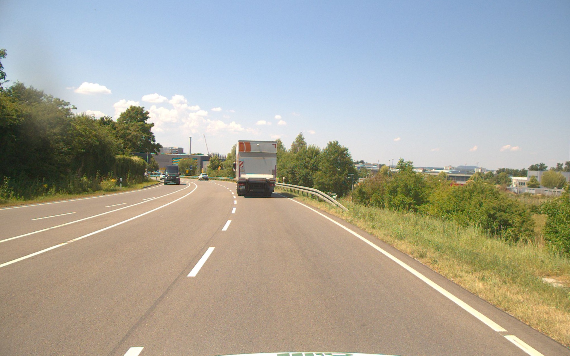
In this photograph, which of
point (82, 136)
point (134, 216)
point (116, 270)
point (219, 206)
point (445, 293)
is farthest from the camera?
point (82, 136)

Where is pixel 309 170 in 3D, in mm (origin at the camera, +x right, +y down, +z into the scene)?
(3186, -748, 75692)

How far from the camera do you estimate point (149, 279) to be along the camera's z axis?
705cm

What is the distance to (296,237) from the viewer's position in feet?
40.4

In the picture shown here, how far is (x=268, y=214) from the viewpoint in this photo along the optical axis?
62.5ft

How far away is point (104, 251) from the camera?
9.82 m

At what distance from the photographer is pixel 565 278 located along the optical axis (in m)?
7.72

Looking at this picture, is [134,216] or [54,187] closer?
[134,216]

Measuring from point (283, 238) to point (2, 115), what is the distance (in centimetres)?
2383

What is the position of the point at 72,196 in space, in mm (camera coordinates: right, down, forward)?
(-13711, 1284, 30234)

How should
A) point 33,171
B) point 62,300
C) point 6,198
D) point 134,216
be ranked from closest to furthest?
1. point 62,300
2. point 134,216
3. point 6,198
4. point 33,171

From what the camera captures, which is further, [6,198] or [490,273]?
[6,198]

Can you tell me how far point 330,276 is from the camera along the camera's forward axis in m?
7.46

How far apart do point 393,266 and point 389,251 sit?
5.49 feet

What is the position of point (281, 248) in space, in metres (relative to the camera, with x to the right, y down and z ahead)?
(-0.18, 1.50, 10.22)

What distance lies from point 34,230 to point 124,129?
229 ft

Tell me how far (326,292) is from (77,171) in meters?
43.7

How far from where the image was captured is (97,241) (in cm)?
1105

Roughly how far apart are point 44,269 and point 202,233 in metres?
5.45

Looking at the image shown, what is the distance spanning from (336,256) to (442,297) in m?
3.23

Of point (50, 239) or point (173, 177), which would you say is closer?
point (50, 239)

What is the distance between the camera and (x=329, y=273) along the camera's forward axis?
7.67 m

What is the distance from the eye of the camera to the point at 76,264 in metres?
8.05
